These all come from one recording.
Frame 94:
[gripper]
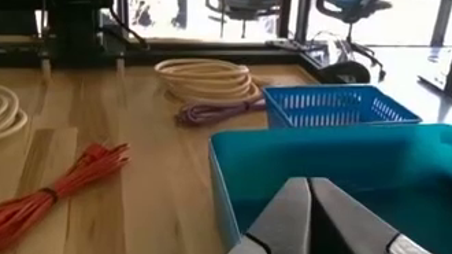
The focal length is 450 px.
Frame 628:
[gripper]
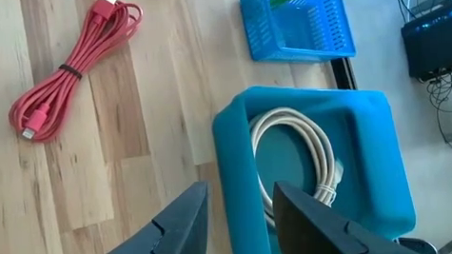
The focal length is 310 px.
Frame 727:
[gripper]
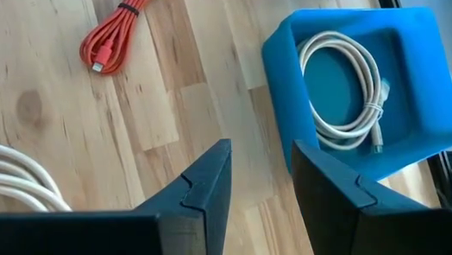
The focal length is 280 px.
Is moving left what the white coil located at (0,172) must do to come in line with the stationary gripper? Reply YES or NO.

NO

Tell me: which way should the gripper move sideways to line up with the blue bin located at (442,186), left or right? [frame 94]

right

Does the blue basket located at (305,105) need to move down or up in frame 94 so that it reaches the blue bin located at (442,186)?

down

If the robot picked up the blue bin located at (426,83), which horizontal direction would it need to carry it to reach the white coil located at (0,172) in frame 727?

left

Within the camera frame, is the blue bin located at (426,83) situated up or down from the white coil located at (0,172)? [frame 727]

up

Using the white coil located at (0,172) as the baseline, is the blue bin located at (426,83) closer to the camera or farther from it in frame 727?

farther

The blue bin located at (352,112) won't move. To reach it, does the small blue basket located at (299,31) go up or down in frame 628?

down

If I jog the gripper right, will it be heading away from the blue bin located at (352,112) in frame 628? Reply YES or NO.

NO

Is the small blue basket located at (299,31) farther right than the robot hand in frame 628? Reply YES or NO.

YES

